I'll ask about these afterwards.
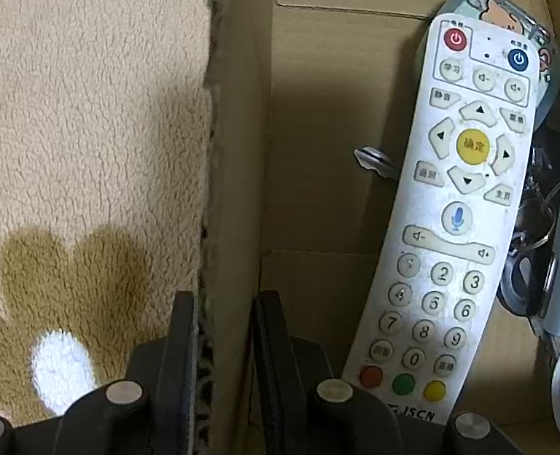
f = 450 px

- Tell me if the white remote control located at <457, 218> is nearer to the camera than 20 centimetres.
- Yes
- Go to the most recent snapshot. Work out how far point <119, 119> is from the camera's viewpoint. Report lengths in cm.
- Approximately 17.1 centimetres.
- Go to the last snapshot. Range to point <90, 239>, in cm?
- Looks like 16.6 centimetres.
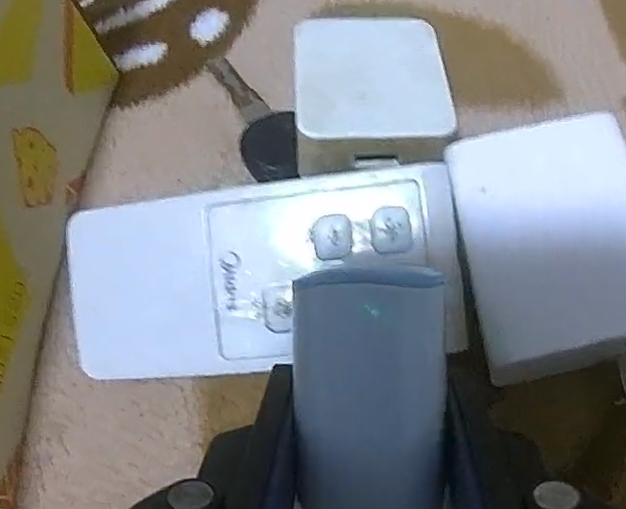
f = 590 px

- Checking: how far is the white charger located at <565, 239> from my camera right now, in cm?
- 13.4 centimetres.
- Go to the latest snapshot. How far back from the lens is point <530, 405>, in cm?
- Point <530, 405> sits about 14.1 centimetres away.
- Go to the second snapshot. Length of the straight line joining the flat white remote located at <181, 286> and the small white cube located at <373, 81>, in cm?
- Around 7.9 centimetres, point to point.
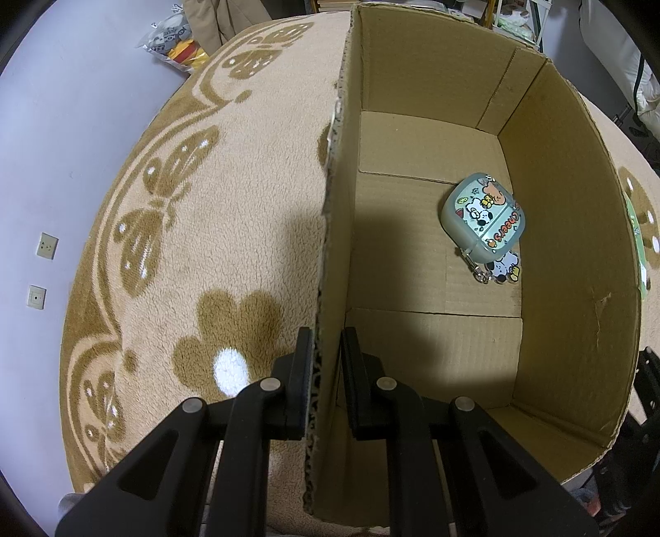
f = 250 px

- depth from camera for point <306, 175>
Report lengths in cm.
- The depth is 19.0 centimetres.
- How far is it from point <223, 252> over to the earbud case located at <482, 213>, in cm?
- Approximately 18.7 centimetres.
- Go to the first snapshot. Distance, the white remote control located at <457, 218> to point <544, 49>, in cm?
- 7.6 centimetres
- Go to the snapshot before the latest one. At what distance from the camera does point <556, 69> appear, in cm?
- Point <556, 69> sits about 17.9 centimetres away.
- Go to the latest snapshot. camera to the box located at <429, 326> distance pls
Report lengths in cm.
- 15.3 centimetres or so.
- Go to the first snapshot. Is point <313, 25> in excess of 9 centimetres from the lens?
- Yes
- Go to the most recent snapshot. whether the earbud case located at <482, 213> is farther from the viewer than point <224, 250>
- No
